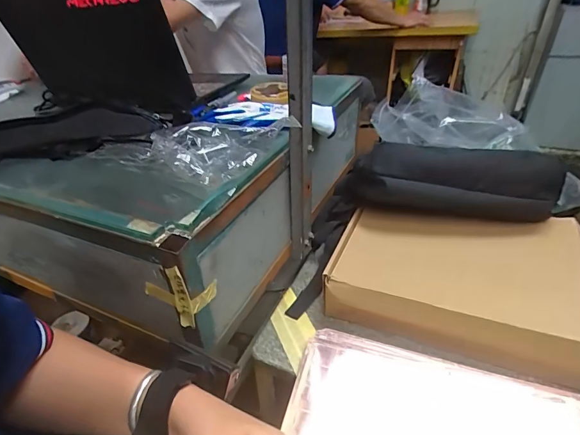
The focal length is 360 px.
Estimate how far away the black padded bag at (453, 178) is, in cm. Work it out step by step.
Edge pixels: (346, 176), (562, 189)
Physical size ≈ 35.8 cm
Apparent size = √((562 - 346)² + (189 - 176)²) = 216 px
Depth = focal length × physical size / apparent size = 360 × 35.8 / 216 = 59.7 cm
